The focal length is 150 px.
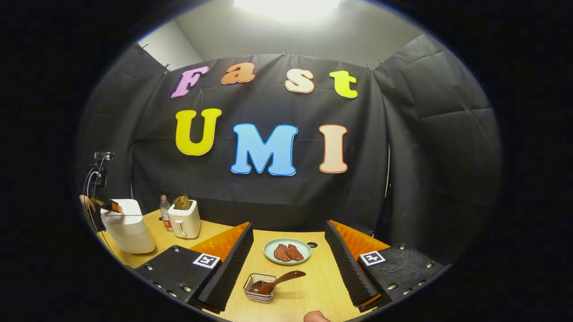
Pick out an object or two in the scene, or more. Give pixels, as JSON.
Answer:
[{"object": "wooden table", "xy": [313, 285]}, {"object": "cooker", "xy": [129, 228]}, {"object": "small wire holder", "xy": [259, 292]}, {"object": "brown wooden spoon", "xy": [277, 282]}]

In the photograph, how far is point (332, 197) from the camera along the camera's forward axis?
797mm

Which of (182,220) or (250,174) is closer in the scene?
(182,220)

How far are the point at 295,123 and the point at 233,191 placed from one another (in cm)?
56.8

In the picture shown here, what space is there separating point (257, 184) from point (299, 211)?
11.69 inches

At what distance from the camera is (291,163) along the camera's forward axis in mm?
799

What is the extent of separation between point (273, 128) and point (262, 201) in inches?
18.86

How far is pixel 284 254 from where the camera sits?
0.487 meters

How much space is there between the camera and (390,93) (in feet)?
2.090

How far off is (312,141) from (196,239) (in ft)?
2.858

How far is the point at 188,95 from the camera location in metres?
0.734

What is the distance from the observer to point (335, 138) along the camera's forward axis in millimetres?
804

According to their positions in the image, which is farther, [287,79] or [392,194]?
[287,79]

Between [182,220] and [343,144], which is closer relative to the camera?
[182,220]

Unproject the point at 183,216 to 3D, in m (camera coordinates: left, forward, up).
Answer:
(0.466, 0.481, -0.270)

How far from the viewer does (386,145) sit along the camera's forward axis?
70.3 cm

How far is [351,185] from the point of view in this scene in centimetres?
80.0

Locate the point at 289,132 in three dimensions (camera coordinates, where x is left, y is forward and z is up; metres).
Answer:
(-0.010, 0.803, 0.196)
